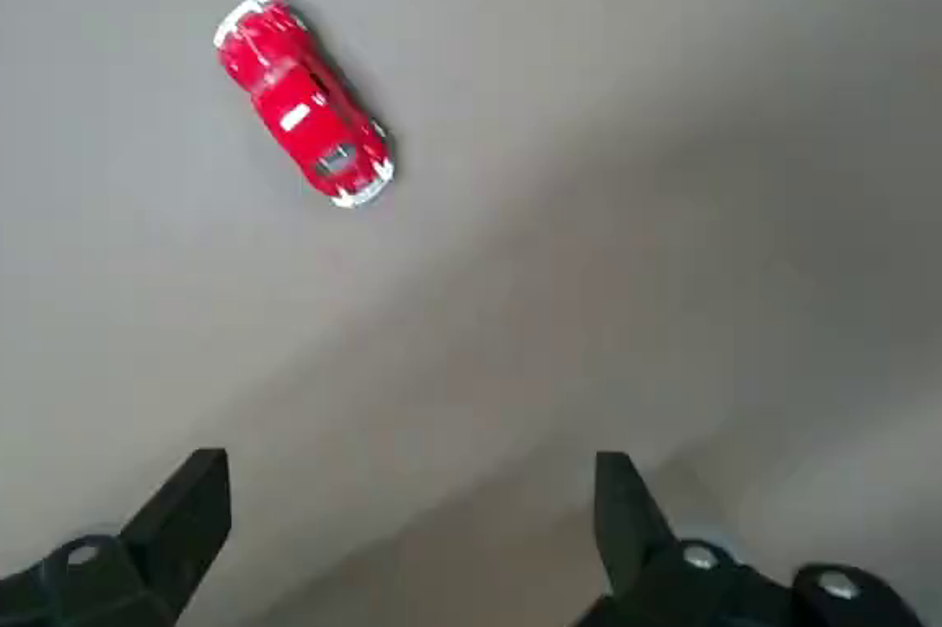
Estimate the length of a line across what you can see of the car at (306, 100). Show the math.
True span ≈ 11.9 cm
Opposite edges: (238, 7), (377, 197)
Apparent span = √((377 - 238)² + (197 - 7)²) = 235 px
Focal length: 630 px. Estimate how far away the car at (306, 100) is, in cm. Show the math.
Depth = focal length × true span / apparent span = 630 × 11.9 / 235 = 31.9 cm
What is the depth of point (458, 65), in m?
0.330
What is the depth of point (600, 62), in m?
0.323
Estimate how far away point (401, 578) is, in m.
0.414
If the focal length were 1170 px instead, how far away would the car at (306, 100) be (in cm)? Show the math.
Depth = focal length × true span / apparent span = 1170 × 11.9 / 235 = 59.2 cm
